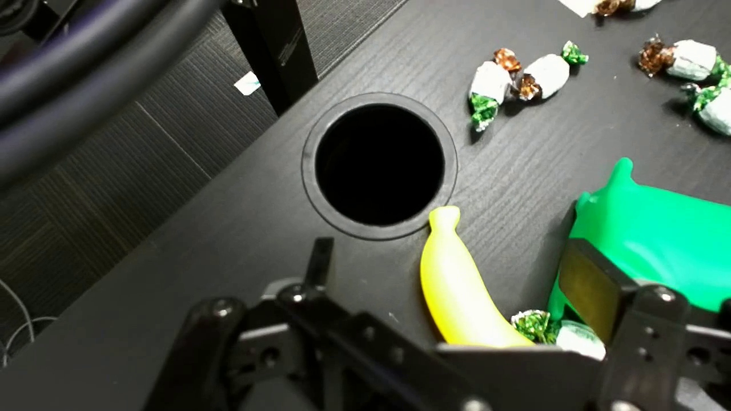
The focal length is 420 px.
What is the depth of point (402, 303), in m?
0.222
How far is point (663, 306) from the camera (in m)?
0.110
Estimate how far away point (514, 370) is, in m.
0.090
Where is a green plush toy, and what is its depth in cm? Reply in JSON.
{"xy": [663, 228], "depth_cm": 17.6}
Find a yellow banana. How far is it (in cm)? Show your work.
Pixel: (457, 279)
Endpoints: (428, 308), (481, 278)
Size in pixels = √((481 - 428)² + (308 - 278)²) = 61 px
Real size ≈ 3.2 cm
Depth = focal length × real size / size in pixels = 420 × 3.2 / 61 = 22.0 cm
